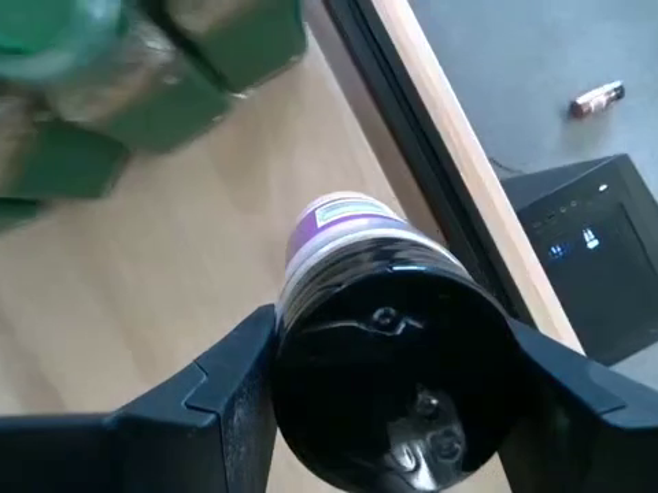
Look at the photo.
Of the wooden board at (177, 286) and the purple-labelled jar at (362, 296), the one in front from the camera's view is the purple-labelled jar.
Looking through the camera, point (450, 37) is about 997 mm away.
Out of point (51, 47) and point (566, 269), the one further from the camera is point (566, 269).
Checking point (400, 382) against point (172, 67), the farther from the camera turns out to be point (172, 67).
